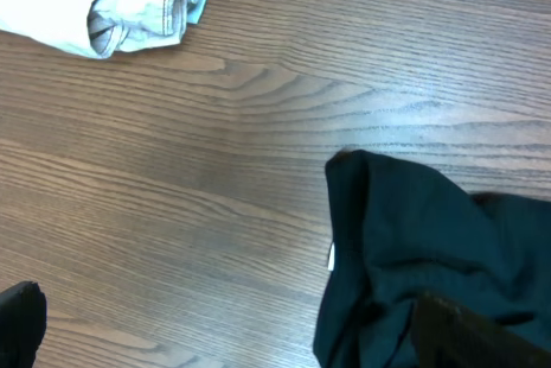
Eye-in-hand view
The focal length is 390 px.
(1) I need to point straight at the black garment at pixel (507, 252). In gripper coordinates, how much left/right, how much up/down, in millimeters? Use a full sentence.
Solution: It's 213mm to the right and 115mm down in the gripper's frame.
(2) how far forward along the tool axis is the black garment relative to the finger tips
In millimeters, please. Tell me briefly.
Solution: It's 166mm.
